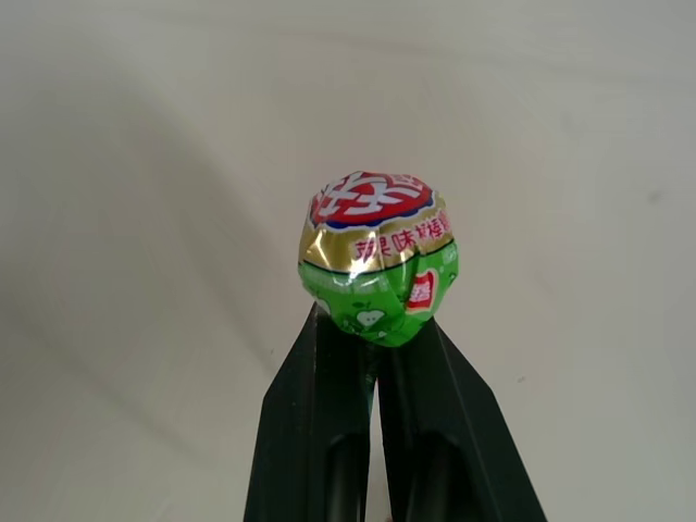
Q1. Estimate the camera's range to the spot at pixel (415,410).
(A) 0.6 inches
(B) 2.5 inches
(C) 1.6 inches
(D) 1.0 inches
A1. B

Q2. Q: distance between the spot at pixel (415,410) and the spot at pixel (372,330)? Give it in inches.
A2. 0.5 inches

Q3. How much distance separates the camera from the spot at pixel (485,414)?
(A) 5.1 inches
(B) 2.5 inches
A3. B

